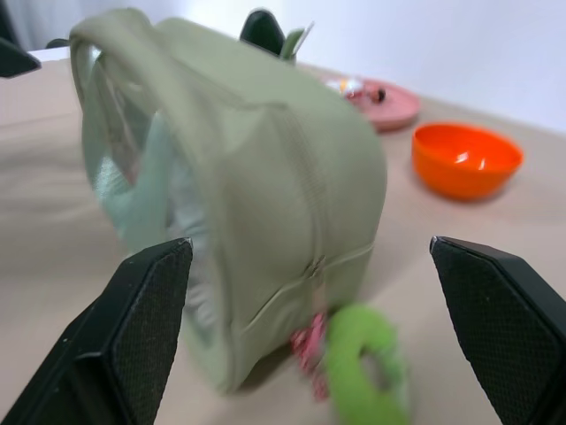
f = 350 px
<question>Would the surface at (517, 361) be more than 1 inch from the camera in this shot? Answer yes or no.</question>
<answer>Yes.</answer>
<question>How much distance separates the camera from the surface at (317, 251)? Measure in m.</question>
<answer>0.165</answer>
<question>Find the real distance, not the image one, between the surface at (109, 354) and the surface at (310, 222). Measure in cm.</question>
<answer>11.1</answer>
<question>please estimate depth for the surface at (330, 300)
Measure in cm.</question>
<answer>19.7</answer>
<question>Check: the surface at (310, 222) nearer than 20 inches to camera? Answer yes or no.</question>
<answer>Yes.</answer>
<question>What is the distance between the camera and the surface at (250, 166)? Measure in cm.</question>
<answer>12.9</answer>
